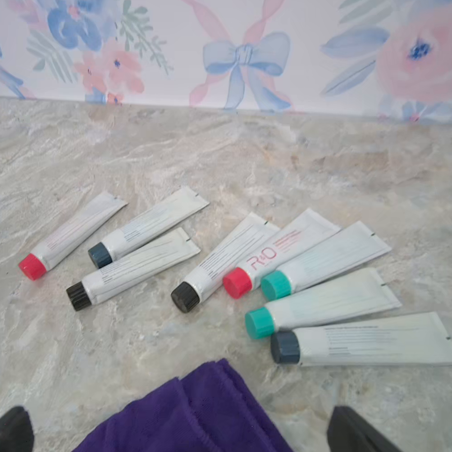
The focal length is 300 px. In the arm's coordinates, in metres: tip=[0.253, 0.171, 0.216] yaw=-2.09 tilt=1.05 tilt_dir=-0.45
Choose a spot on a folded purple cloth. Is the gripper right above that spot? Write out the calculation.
Folded purple cloth: at (192, 446)
Where the gripper would land: (215, 447)
Error right in the image ≈ -0.019 m
Error up in the image ≈ 0.001 m
Image right, in the arm's axes = (cos(yaw), sin(yaw)) = (cos(-2.09), sin(-2.09)) = (-0.496, -0.868)
Image up, in the arm's axes = (-sin(yaw), cos(yaw)) = (0.868, -0.496)
Move = error right × image right + error up × image up = -0.019 × (-0.496, -0.868) + 0.001 × (0.868, -0.496) = (0.010, 0.016) m
Target = tip + move = (0.253, 0.171) + (0.010, 0.016) = (0.263, 0.187) m
Length of the move = √(0.010² + 0.016²) = 0.019 m
Lined up (within 0.02 m)? 0.019 < 0.02, so yes
